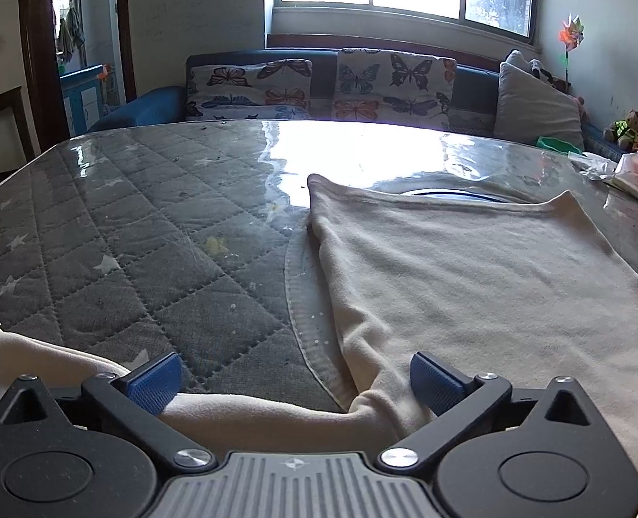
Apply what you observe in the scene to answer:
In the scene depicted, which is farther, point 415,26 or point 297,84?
point 415,26

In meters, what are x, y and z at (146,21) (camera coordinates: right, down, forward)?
(-0.928, -1.340, 1.474)

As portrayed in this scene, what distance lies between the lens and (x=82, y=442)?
0.05 metres

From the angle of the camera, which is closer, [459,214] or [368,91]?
[459,214]

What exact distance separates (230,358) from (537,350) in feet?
0.55

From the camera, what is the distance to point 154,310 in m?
0.18

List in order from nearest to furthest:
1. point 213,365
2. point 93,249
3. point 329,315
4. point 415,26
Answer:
point 213,365
point 329,315
point 93,249
point 415,26

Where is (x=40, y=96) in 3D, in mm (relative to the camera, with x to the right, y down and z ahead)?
(-1851, -1131, 1653)

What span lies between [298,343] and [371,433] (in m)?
0.07

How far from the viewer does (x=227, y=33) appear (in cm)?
157.8

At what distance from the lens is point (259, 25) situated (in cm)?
157.2

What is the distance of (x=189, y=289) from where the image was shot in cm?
19.9

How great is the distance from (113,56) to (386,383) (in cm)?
421.5

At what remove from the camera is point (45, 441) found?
0.05 meters

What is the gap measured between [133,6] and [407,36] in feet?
5.81

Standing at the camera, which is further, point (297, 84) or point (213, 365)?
point (297, 84)

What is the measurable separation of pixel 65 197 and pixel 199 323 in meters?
0.26

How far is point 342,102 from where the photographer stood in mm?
1601

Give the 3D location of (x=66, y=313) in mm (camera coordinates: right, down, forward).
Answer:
(-152, 32, 174)

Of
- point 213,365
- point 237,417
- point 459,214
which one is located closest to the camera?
point 237,417

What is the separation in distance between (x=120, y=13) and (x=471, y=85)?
1985mm

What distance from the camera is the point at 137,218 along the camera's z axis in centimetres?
26.6

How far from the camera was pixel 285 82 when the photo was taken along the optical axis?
154.6cm
